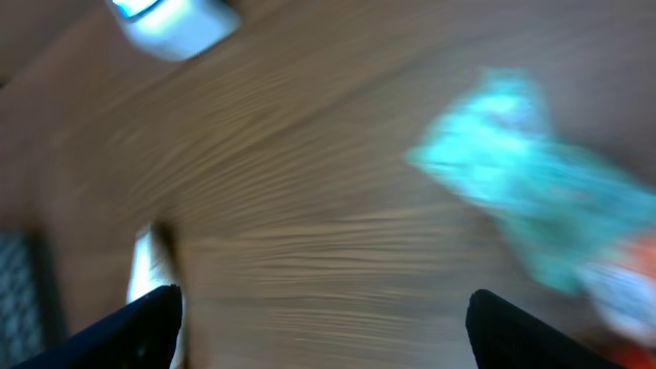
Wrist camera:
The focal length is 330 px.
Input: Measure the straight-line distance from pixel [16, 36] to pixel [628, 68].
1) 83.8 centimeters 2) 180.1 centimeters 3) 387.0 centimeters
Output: 1) 83.8 centimeters
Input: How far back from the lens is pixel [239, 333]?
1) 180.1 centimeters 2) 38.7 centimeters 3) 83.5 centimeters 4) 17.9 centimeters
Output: 2) 38.7 centimeters
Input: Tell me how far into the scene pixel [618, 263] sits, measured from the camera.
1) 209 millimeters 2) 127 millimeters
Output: 1) 209 millimeters
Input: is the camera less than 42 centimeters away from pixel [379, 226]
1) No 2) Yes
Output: 2) Yes
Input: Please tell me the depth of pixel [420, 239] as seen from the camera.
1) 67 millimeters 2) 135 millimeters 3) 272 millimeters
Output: 3) 272 millimeters
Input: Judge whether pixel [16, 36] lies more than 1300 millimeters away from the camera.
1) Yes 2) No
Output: 2) No
